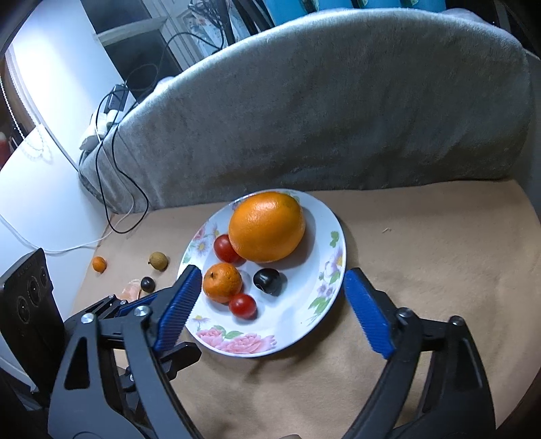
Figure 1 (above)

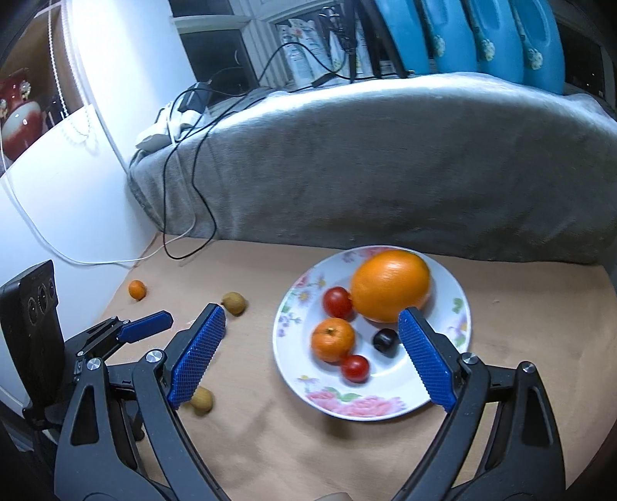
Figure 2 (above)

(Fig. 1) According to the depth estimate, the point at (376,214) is 20 cm from the camera.
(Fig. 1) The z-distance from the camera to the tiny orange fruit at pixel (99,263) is 34 cm.
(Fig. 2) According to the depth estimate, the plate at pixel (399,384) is 16 cm from the camera.
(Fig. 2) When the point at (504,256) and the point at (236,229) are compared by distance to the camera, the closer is the point at (504,256).
